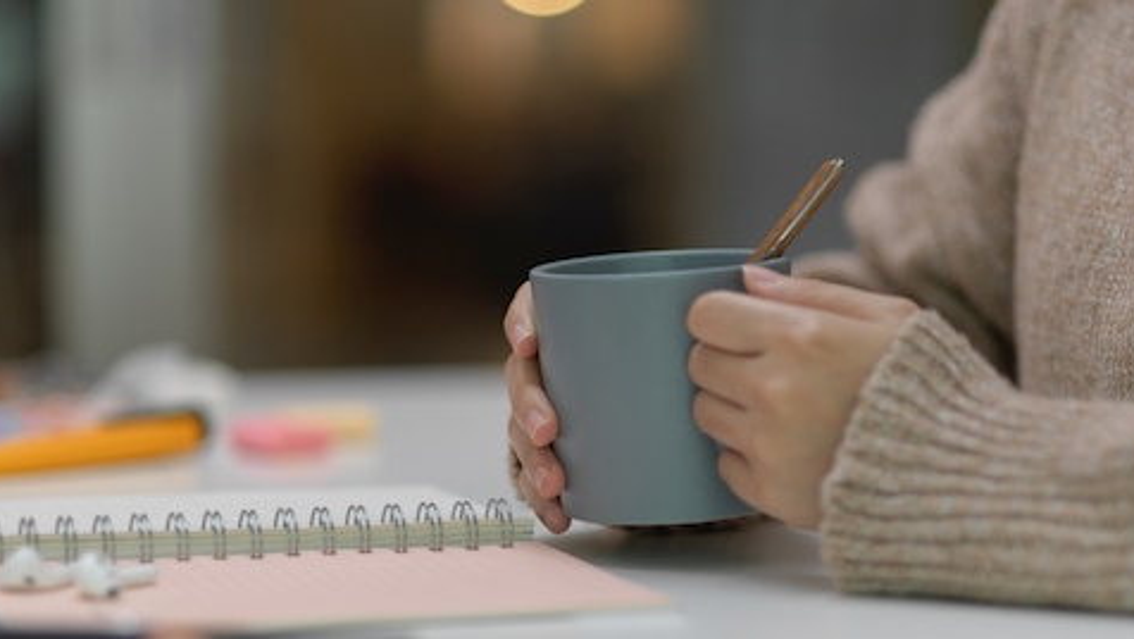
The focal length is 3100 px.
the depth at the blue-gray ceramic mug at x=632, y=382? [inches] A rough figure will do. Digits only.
38
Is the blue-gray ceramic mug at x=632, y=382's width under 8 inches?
Yes
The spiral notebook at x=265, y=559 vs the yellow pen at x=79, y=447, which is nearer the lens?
spiral notebook
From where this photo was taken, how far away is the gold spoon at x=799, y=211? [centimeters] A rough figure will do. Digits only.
97
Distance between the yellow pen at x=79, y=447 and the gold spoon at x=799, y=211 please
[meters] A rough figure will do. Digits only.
0.43
